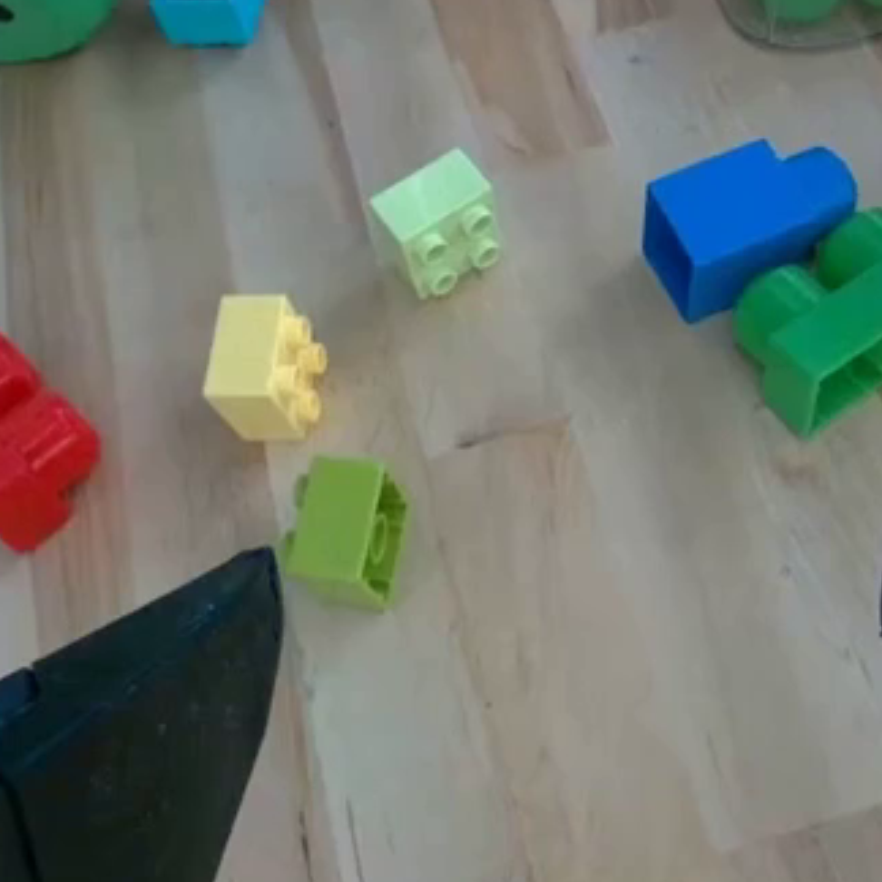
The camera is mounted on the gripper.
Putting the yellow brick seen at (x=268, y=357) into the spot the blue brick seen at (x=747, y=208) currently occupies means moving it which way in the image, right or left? right
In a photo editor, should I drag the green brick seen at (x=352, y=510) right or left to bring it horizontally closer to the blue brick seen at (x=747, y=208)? right
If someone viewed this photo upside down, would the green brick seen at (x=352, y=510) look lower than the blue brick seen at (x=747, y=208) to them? no
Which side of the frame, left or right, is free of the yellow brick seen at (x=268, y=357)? right
